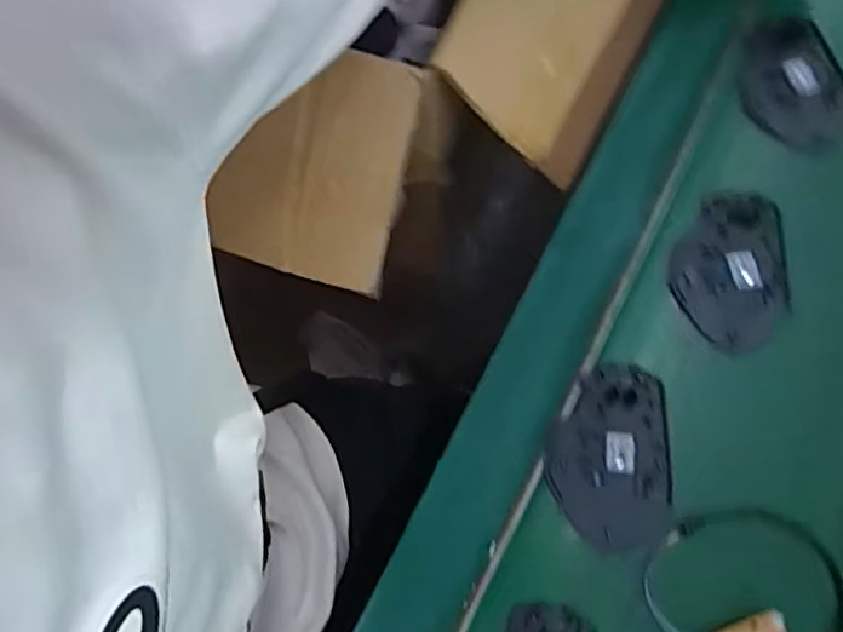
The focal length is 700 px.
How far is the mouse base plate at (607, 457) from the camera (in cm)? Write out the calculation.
Edges: (607, 363), (607, 552)
Actual size ≈ 11.6 cm
Size in the image = 552 - 363 = 189 px
Depth = focal length × actual size / size in the image = 700 × 11.6 / 189 = 43.0 cm
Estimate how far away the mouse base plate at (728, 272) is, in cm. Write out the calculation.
Edges: (728, 192), (728, 352)
Actual size ≈ 10.7 cm
Size in the image = 352 - 192 = 160 px
Depth = focal length × actual size / size in the image = 700 × 10.7 / 160 = 46.8 cm
